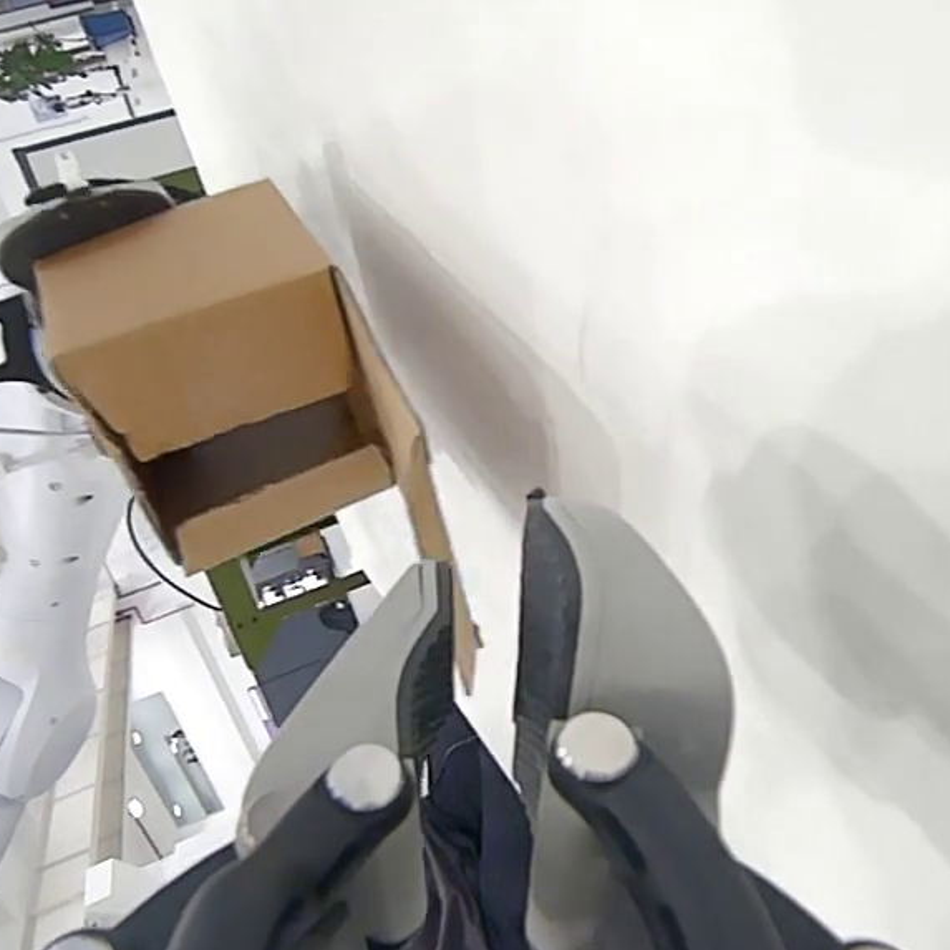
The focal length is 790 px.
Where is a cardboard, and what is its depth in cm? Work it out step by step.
Pixel: (196, 324)
Endpoints: (55, 370), (332, 276)
Size in pixels = sqrt((332 - 55)^2 + (370 - 276)^2) = 293 px
True size ≈ 7.8 cm
Depth = focal length * true size / size in pixels = 790 * 7.8 / 293 = 21.0 cm
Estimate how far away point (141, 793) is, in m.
6.275
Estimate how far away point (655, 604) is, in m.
0.099
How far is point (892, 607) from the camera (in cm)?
9.8
